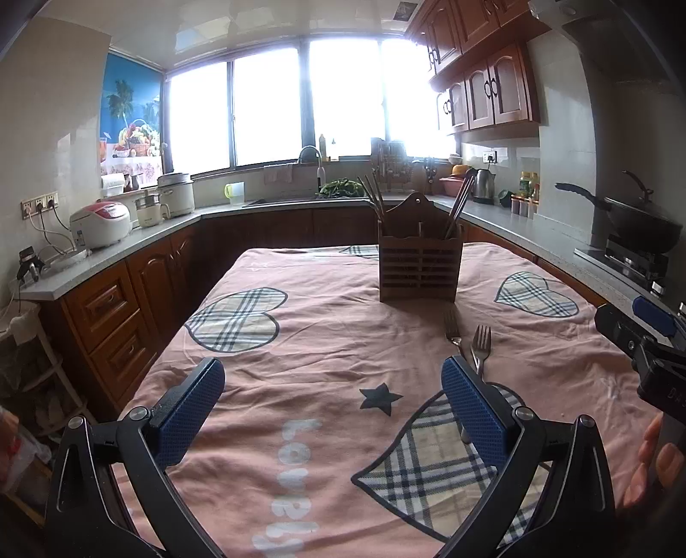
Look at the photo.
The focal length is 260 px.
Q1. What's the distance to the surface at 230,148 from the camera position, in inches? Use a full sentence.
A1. Seen from the camera, the surface at 230,148 lies at a depth of 78.7 inches.

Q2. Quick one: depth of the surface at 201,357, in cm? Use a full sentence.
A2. Along the camera's viewing axis, the surface at 201,357 is 31.8 centimeters out.

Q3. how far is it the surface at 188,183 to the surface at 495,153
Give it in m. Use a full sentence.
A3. As the crow flies, the surface at 188,183 to the surface at 495,153 is 2.153 meters.

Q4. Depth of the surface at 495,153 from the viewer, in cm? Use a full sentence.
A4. The distance from the camera to the surface at 495,153 is 143.4 centimeters.

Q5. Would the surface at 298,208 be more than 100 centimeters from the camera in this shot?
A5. Yes.

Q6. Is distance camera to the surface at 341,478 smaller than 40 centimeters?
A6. Yes.

